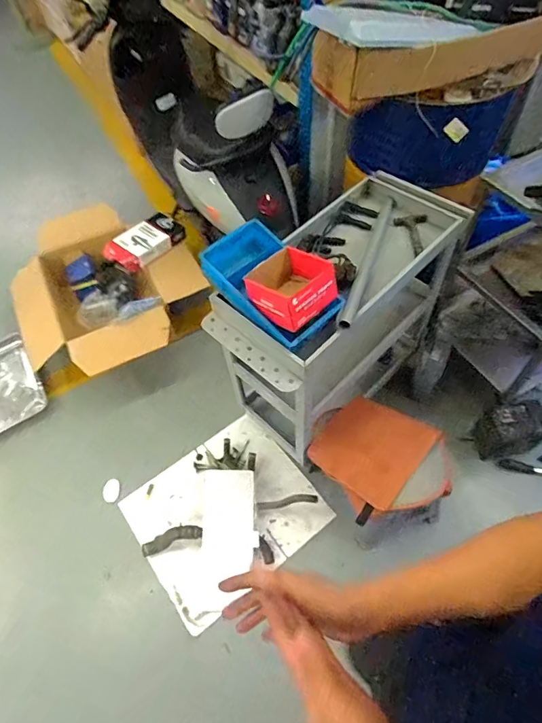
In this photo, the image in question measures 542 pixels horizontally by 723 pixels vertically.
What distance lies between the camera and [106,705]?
4.345 feet

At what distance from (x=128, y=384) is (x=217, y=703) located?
45.41 inches

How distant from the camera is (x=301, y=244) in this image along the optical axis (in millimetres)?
1356

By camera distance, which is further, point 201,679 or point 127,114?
point 127,114

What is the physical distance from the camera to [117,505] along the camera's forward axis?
63.61 inches

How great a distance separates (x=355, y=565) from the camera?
1480 millimetres

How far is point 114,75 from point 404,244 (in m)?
1.736

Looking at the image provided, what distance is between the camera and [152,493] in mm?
1636

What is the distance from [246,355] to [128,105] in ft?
5.994

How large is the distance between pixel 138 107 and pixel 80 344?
1.333 meters

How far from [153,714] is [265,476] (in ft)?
2.602

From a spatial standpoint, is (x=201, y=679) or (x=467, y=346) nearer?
(x=201, y=679)

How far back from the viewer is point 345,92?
1380 millimetres

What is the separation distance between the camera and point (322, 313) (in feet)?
3.623

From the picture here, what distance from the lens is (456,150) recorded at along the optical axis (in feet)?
5.322

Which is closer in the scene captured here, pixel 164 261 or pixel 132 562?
pixel 132 562

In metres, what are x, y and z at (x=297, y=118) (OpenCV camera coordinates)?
(0.109, -0.990, 1.784)

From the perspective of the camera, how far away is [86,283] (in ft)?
6.760

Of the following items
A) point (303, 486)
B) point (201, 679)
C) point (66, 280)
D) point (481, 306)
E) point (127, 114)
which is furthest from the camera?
point (127, 114)

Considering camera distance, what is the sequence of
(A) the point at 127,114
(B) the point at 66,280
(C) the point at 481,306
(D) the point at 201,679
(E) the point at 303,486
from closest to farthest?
1. (D) the point at 201,679
2. (E) the point at 303,486
3. (C) the point at 481,306
4. (B) the point at 66,280
5. (A) the point at 127,114

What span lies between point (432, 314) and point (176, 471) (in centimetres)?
121.1

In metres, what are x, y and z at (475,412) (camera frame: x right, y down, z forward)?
(0.824, 0.206, 1.761)

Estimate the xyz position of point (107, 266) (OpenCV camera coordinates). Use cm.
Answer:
(-78.6, -45.9, 210.7)
